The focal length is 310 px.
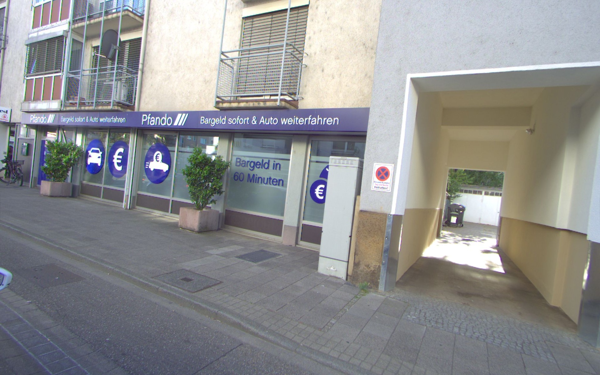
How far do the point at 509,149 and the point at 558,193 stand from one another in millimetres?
8570

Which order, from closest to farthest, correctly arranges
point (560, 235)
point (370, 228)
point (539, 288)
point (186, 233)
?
point (370, 228) < point (560, 235) < point (539, 288) < point (186, 233)

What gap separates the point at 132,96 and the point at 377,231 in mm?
8926

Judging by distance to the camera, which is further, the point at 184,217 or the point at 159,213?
the point at 159,213

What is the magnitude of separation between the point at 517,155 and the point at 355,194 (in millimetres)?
8162

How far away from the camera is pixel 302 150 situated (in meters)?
6.88

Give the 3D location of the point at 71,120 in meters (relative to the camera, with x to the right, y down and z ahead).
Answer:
(-7.95, -2.51, 10.65)

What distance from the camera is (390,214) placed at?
15.0 ft

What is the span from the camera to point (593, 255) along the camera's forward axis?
3.69m

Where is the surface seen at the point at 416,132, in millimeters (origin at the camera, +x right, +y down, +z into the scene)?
(1934, -1016, 5169)

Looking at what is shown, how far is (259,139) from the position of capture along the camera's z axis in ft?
28.6

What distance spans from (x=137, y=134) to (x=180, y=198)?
8.58ft

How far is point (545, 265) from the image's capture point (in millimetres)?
5693

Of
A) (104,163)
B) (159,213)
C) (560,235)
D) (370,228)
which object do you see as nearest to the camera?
(370,228)

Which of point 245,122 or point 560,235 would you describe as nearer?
point 560,235

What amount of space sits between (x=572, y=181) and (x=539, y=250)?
198 centimetres

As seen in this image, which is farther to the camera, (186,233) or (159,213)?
(159,213)

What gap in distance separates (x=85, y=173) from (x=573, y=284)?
14.2m

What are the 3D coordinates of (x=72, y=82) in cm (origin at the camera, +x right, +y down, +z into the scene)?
(-784, -375, 1057)

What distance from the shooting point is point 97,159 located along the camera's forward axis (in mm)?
10831

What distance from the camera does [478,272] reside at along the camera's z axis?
686cm

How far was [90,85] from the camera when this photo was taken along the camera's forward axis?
36.7 ft

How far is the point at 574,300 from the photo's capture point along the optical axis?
4449 mm
